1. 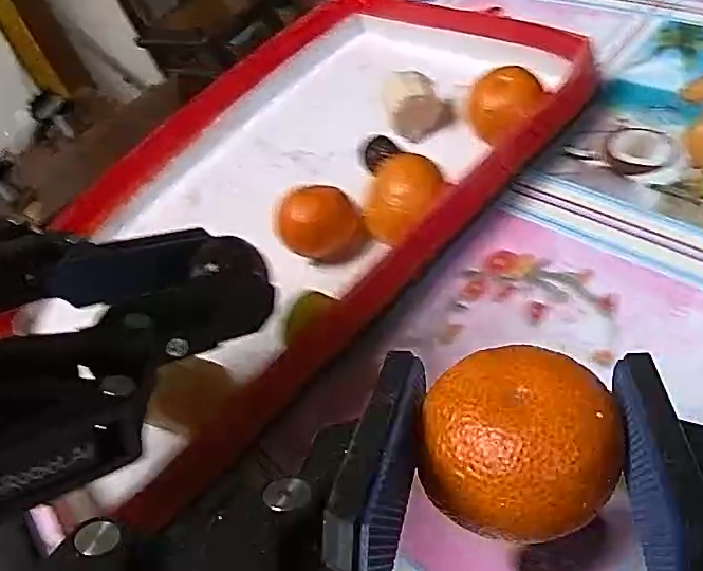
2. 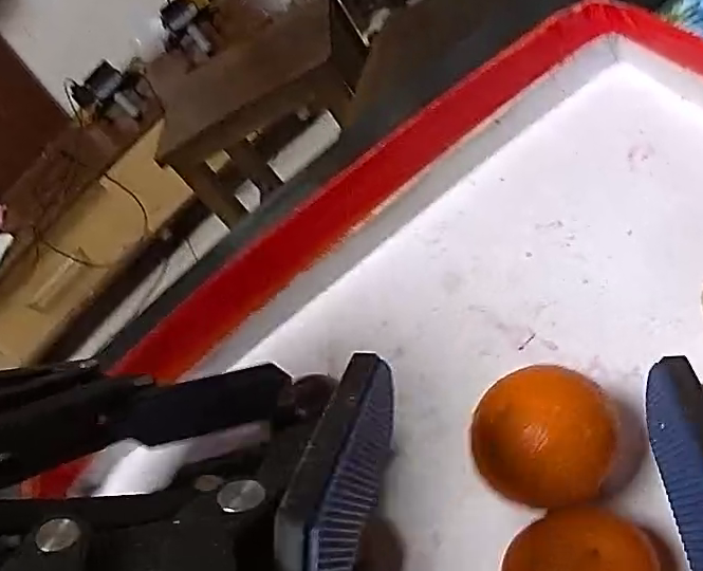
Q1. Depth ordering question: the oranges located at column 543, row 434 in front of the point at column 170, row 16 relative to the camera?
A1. yes

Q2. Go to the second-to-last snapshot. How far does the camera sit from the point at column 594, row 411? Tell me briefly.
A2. Close to 104 mm.

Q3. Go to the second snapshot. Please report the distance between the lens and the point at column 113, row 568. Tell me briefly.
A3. That's 79 mm.

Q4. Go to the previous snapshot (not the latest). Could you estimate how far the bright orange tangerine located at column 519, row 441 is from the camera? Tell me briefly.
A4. About 102 mm.

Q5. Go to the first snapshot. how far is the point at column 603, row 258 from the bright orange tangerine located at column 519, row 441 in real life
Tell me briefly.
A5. About 139 mm apart.

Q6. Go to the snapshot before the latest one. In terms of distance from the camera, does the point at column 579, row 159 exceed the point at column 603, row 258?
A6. yes

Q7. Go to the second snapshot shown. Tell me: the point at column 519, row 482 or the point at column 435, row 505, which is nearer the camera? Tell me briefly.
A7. the point at column 519, row 482

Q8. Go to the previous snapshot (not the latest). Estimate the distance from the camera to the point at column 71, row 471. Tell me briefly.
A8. That's 118 mm.

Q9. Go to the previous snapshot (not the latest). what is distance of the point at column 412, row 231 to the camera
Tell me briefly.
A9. 228 mm or so.

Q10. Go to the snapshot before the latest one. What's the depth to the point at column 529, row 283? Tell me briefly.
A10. About 229 mm from the camera.

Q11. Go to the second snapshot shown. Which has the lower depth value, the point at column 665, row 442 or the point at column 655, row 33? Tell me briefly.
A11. Pretty sure it's the point at column 665, row 442.

